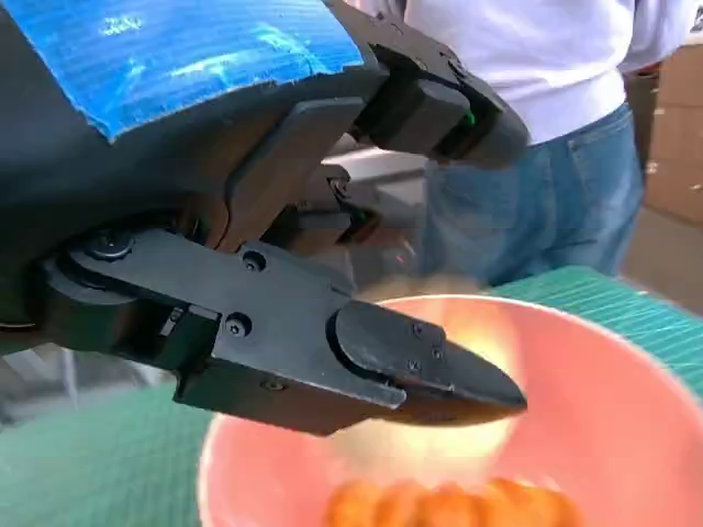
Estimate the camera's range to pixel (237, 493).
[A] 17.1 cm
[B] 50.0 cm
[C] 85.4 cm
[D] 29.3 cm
A
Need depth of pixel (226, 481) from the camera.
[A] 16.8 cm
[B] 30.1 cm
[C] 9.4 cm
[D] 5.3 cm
A
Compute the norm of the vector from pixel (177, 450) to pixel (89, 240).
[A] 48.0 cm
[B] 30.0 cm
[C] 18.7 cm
B
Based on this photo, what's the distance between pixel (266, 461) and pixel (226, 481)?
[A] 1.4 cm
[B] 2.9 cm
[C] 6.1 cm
B
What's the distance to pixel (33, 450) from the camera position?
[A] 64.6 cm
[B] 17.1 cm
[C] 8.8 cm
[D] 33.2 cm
D
